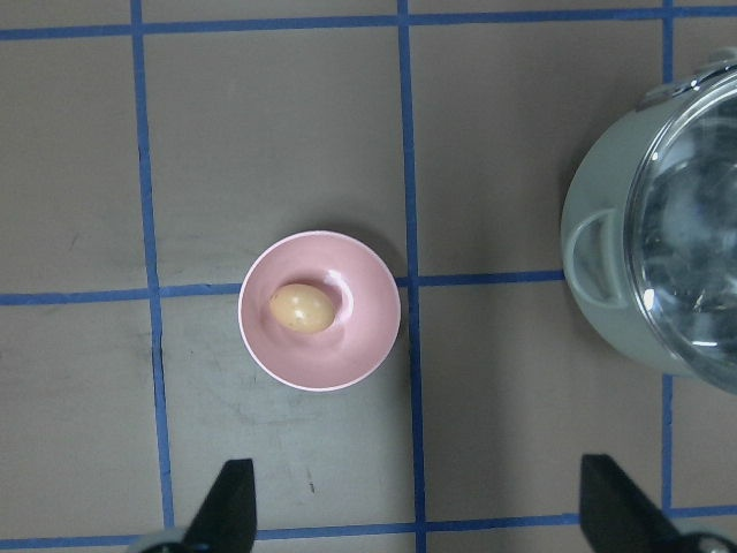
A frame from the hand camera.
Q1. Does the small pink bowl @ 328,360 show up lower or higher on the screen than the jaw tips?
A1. higher

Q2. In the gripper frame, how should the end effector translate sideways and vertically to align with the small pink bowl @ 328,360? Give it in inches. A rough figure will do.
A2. left: 2, down: 2

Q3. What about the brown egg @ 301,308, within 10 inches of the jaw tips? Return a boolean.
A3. false

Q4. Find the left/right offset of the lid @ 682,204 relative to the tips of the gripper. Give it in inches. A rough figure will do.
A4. right: 10

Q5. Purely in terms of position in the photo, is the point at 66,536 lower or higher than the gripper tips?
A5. lower

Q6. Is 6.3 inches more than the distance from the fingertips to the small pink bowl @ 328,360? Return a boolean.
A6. false

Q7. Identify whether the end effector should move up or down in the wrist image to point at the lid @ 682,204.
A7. up

